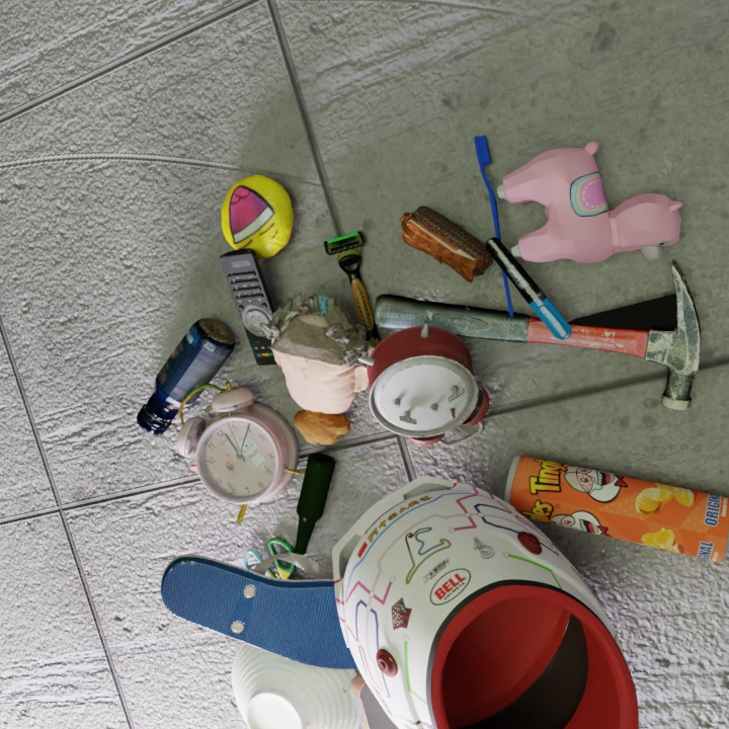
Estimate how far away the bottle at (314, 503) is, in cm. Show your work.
Edge pixels: (323, 453), (298, 553)
Physical span ≈ 12.0 cm
Apparent span = √((323 − 298)² + (553 − 453)²) = 103 px
Focal length ≈ 930 px
Distance = focal length × physical span ÷ apparent span = 930 × 12.0 ÷ 103 = 108.3 cm
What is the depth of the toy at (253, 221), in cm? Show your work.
Edge pixels: (259, 175), (259, 258)
Physical span ≈ 9.3 cm
Apparent span = 258 − 175 = 83 px
Distance = focal length × physical span ÷ apparent span = 930 × 9.3 ÷ 83 = 104.2 cm
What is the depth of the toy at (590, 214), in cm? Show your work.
Edge pixels: (510, 248), (679, 237)
Physical span ≈ 16.1 cm
Apparent span = √((679 − 510)² + (248 − 237)²) = 169 px
Distance = focal length × physical span ÷ apparent span = 930 × 16.1 ÷ 169 = 88.6 cm
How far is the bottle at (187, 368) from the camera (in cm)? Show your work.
Edge pixels: (223, 322), (146, 430)
Physical span ≈ 15.7 cm
Apparent span = √((223 − 146)² + (430 − 322)²) = 133 px
Distance = focal length × physical span ÷ apparent span = 930 × 15.7 ÷ 133 = 109.8 cm
